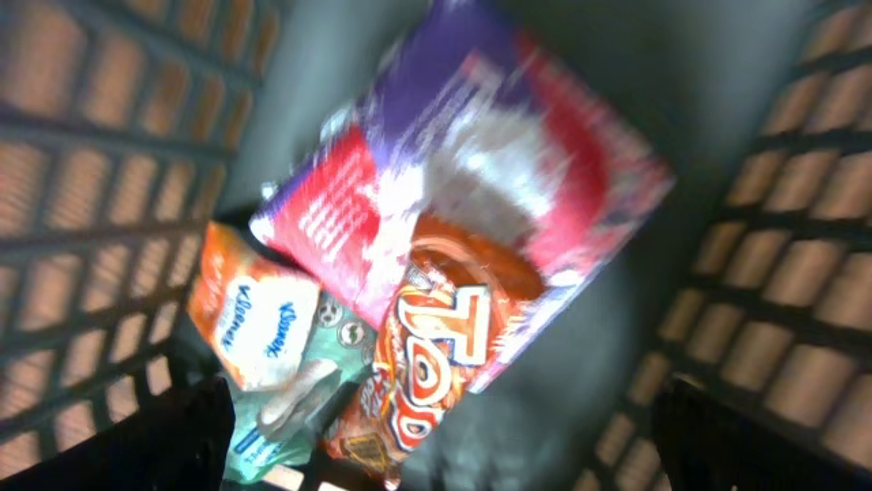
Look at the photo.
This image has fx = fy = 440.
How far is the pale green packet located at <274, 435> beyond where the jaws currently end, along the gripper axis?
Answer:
2.9 in.
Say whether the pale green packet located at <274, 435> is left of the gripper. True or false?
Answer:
True.
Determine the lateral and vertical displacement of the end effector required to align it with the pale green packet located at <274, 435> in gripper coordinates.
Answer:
Left: 3.0 in, then down: 3.8 in.
